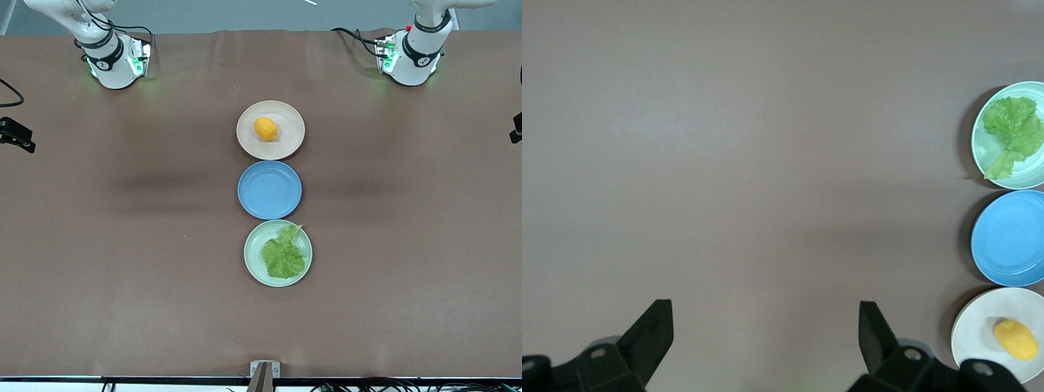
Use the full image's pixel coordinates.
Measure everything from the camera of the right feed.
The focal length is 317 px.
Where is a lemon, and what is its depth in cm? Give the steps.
Location: (1016, 339)
Endpoints: (1006, 350), (1027, 328)
Apparent span = √((1027 − 1006)² + (350 − 328)²) = 30 px
Physical span ≈ 6.0 cm
Distance = focal length × physical span / apparent span = 317 × 6.0 / 30 = 63.4 cm
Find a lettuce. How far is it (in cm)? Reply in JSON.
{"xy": [1012, 127], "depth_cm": 58.0}
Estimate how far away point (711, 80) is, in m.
0.577
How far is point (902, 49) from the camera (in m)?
0.579
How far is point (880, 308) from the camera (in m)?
0.658
